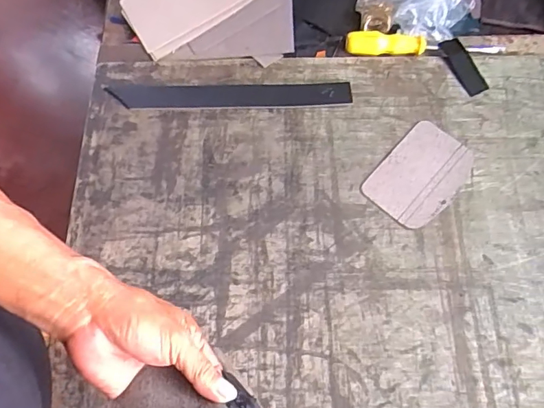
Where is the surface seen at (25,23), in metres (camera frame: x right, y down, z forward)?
(-0.969, -0.712, 1.822)

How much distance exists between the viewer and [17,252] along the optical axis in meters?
0.308

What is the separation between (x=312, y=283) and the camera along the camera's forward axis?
19.18 inches

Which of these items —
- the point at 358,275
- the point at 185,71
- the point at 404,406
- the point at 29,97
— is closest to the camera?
the point at 404,406

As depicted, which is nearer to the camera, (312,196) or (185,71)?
(312,196)

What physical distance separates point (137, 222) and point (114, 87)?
0.190m

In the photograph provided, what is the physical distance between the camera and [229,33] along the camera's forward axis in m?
0.621

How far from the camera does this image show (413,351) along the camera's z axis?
46.3 cm

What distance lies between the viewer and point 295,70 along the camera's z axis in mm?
591

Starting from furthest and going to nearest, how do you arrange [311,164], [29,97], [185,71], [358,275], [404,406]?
1. [29,97]
2. [185,71]
3. [311,164]
4. [358,275]
5. [404,406]

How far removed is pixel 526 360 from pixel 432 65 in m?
0.363

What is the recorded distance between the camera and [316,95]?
574 mm

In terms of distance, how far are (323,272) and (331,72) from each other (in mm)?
261

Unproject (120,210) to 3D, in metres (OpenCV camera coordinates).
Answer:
(-0.171, 0.007, 0.522)

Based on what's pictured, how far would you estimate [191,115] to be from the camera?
56.6 cm

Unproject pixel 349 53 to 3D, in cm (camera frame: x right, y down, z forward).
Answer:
(10.1, -19.7, 60.6)

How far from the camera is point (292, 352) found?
0.463m

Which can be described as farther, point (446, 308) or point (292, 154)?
point (292, 154)

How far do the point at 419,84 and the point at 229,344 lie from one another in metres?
0.388

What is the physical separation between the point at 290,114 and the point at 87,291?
33.5cm

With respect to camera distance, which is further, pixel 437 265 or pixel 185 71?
pixel 185 71

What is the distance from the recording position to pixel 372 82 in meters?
0.584

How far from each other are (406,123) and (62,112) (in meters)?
1.523
